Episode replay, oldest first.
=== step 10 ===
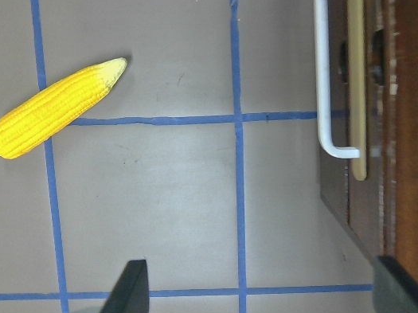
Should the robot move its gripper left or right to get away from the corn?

right

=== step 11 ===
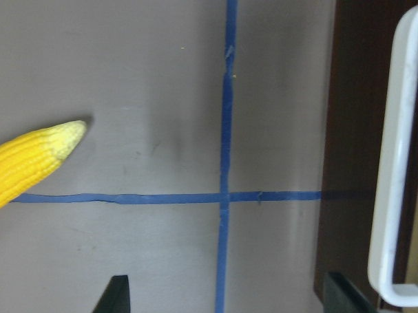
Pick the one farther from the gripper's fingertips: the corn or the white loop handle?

corn

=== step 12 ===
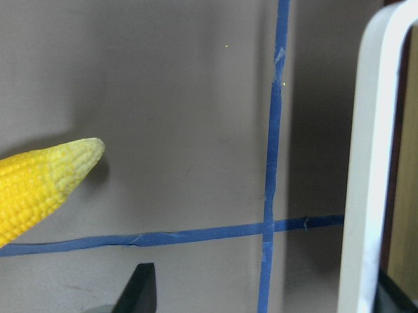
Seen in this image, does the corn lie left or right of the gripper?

left

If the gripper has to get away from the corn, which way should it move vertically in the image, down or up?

down

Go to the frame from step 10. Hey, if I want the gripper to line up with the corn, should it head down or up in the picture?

up

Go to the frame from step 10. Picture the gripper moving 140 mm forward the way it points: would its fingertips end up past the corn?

nope

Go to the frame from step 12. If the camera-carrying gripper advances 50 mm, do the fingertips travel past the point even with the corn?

yep

